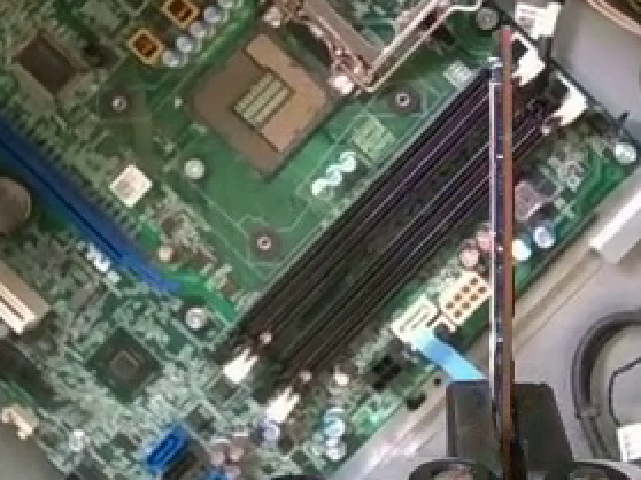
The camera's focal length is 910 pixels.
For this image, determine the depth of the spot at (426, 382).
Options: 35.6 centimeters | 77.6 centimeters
35.6 centimeters
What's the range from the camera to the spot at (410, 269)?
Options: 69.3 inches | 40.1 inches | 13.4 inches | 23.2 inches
13.4 inches
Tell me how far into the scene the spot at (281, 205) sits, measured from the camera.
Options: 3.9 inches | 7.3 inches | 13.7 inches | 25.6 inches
13.7 inches
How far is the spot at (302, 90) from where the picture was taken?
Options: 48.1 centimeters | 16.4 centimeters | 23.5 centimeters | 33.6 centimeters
33.6 centimeters
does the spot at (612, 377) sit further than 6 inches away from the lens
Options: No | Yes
Yes
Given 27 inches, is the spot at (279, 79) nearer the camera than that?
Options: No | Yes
Yes
